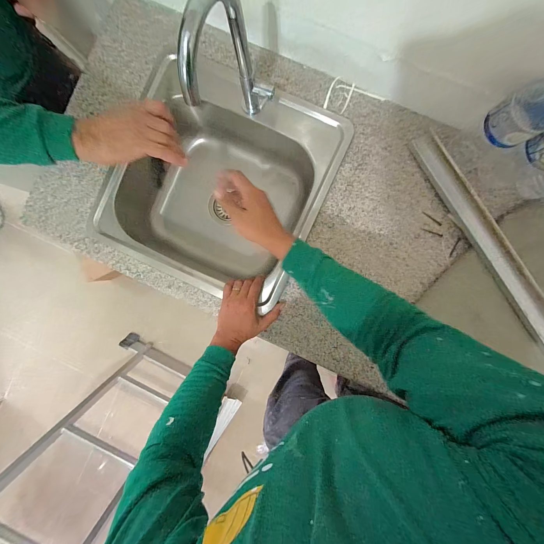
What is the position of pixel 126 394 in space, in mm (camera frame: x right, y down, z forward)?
(-888, 748, 1553)

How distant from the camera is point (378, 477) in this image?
0.196 m

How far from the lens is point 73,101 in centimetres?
58.1

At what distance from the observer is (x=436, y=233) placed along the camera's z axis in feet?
1.823

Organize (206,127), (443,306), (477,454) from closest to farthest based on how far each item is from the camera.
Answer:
(477,454) < (443,306) < (206,127)

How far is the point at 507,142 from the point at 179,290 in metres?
0.676

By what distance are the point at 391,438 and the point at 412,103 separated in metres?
0.629

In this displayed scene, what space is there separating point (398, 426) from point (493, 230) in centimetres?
48.8

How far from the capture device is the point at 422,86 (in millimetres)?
514

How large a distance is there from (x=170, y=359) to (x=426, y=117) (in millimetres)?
1581

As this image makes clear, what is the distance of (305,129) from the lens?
1.888ft

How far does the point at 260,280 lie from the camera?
55.5 centimetres

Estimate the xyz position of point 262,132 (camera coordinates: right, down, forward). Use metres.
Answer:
(-0.024, -0.353, 0.644)

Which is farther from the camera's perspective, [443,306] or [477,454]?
[443,306]

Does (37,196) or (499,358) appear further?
(37,196)

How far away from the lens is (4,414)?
1516mm

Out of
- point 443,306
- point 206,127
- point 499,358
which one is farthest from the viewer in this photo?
point 206,127

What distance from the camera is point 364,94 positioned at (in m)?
0.556

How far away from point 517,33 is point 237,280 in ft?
2.047

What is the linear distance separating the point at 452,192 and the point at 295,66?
43.9 centimetres

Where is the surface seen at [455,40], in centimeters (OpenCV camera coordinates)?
(31.9, -40.2, 44.3)

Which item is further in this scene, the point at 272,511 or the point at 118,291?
the point at 118,291

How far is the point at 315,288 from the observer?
39.1cm
